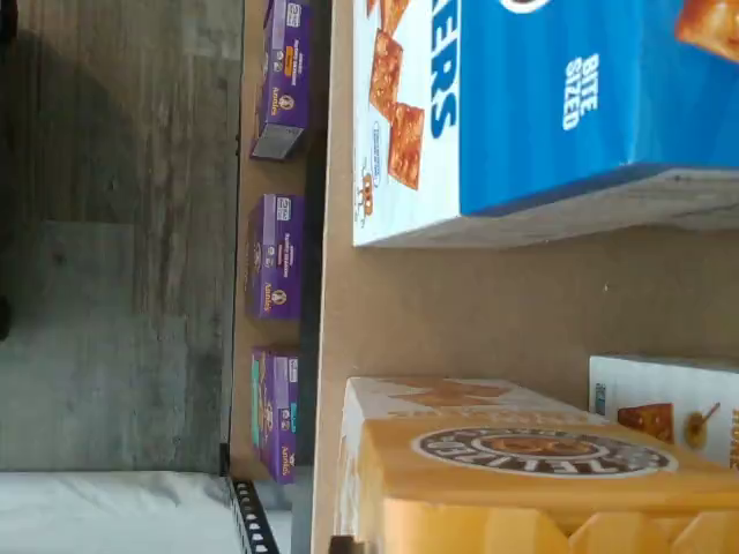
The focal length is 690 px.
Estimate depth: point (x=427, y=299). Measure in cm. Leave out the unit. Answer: 33.0
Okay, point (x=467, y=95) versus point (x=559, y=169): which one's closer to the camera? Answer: point (x=559, y=169)
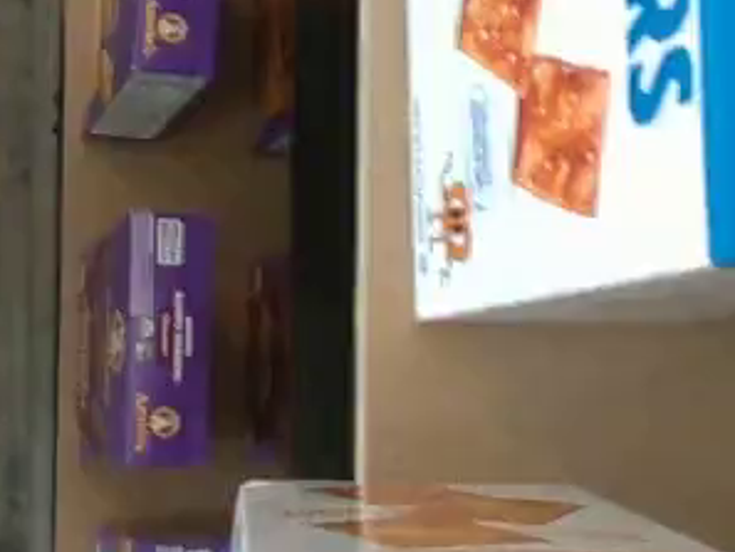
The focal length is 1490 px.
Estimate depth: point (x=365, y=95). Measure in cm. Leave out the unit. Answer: 36.7
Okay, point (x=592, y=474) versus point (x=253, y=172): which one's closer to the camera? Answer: point (x=592, y=474)
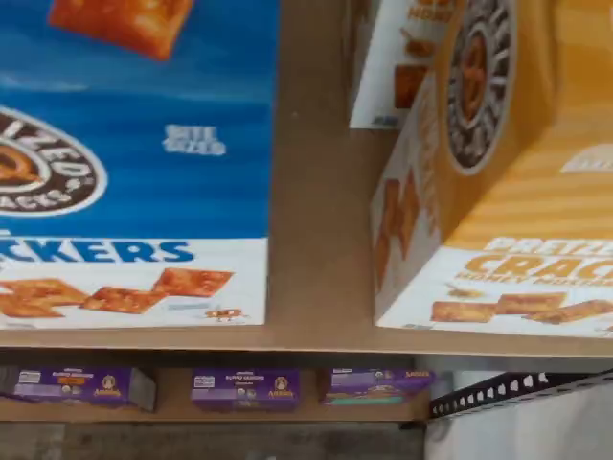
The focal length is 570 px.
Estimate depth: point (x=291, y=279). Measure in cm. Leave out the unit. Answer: 32.2
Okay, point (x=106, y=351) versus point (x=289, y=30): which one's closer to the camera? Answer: point (x=106, y=351)
